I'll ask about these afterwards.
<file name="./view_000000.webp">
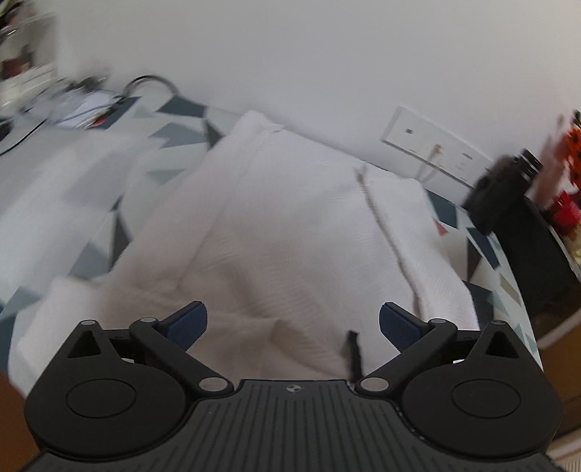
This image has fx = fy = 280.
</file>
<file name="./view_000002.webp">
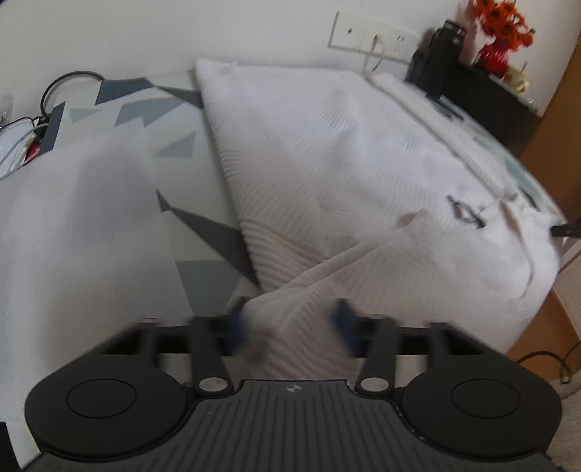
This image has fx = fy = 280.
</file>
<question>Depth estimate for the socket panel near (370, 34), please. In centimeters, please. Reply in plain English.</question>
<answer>That's 51.6 cm.</answer>
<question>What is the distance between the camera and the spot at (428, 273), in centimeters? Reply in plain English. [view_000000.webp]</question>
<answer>It's about 37.3 cm away.</answer>
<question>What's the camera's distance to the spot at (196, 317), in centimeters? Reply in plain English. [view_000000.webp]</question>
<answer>Roughly 12.1 cm from the viewpoint.</answer>
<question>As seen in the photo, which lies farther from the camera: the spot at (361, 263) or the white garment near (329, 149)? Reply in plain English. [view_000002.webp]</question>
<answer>The white garment near (329, 149).</answer>
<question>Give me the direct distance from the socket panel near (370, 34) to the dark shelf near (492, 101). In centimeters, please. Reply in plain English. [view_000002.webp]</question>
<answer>The distance is about 39.9 cm.</answer>
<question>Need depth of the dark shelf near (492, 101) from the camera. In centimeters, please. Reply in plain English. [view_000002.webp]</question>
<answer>About 56.0 cm.</answer>
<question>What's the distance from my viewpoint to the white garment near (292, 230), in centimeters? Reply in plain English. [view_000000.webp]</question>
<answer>It's about 35.0 cm away.</answer>
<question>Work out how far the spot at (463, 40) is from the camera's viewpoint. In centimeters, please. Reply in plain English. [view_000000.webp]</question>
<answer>Maybe 37.6 cm.</answer>
